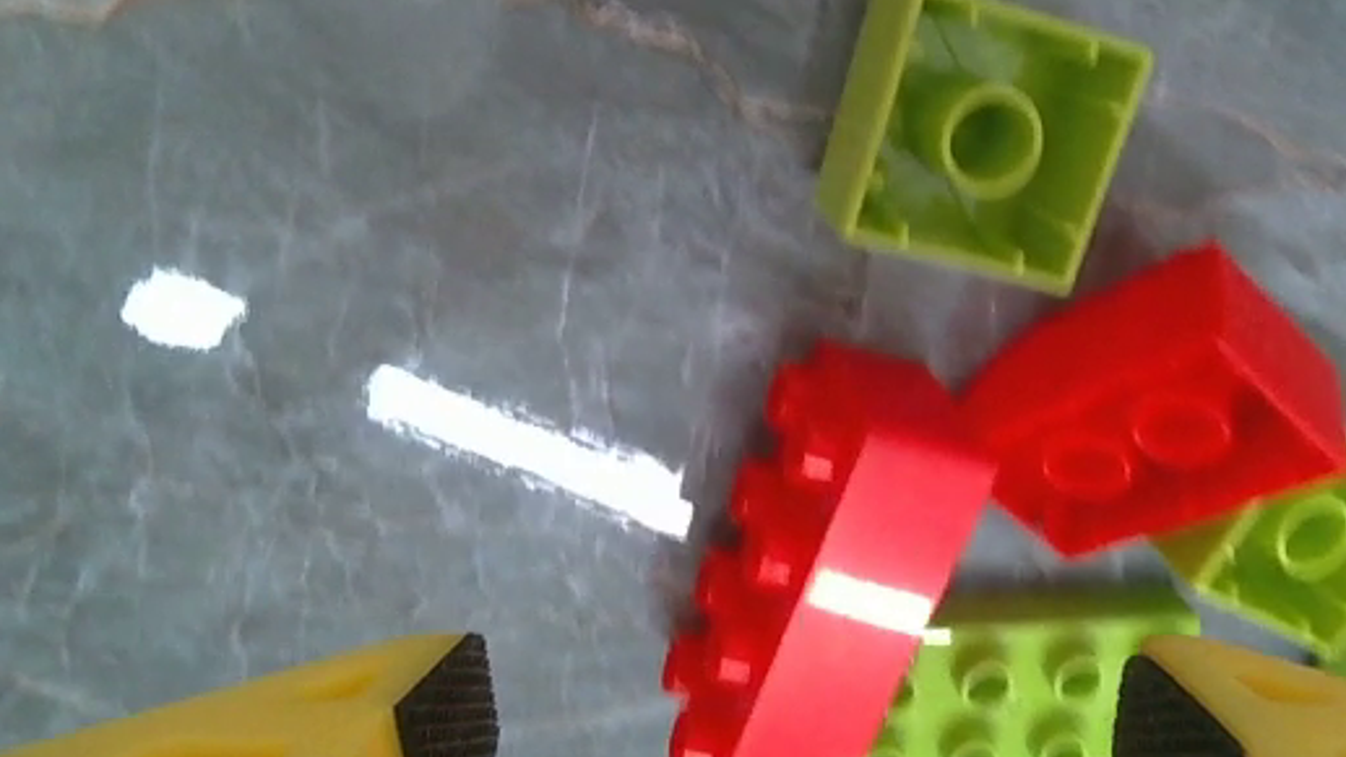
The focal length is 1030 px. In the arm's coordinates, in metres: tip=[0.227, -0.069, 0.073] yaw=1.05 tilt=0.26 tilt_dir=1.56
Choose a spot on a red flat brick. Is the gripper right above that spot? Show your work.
Red flat brick: pixel (818, 602)
Spot straight below the gripper: (710, 401)
Error right in the picture ≈ 0.009 m
Error up in the picture ≈ -0.016 m
Picture right, in the arm's axes = (cos(yaw), sin(yaw)) = (cos(1.05), sin(1.05)) = (0.498, 0.867)
Picture up, in the arm's axes = (-sin(yaw), cos(yaw)) = (-0.867, 0.498)
Move = error right × picture right + error up × picture up = 0.009 × (0.498, 0.867) + (-0.016) × (-0.867, 0.498) = (0.018, 0.000) m
Goal = tip + move = (0.227, -0.069) + (0.018, 0.000) = (0.245, -0.069) m
Distance to move = √(0.018² + 0.000²) = 0.018 m
Lined up (within 0.02 m)? 0.018 < 0.02, so yes
